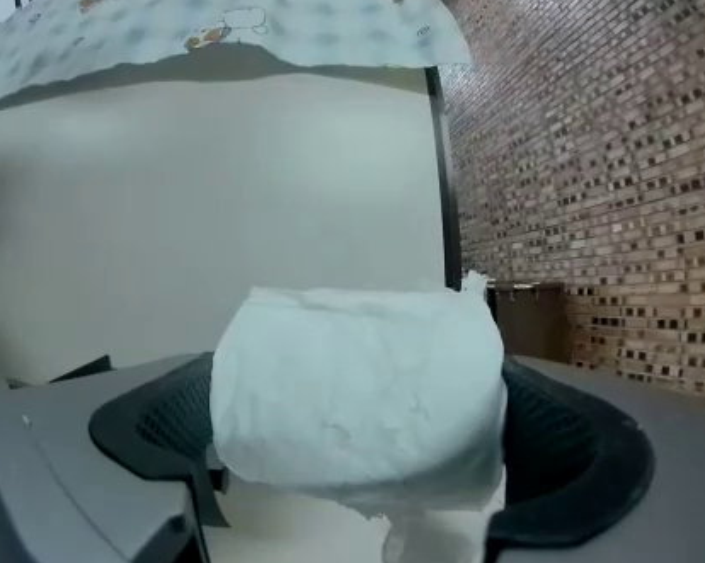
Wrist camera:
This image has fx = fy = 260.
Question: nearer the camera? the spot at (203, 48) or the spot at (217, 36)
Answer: The spot at (217, 36).

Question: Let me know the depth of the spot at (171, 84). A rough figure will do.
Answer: Around 23 centimetres.

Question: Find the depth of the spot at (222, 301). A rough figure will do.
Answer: Around 26 centimetres.

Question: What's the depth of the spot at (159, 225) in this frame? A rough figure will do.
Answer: Around 24 centimetres.

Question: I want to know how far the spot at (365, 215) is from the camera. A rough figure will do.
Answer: Around 28 centimetres.

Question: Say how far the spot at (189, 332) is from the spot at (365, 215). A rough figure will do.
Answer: Around 23 centimetres.

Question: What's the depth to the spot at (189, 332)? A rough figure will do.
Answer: Around 25 centimetres.

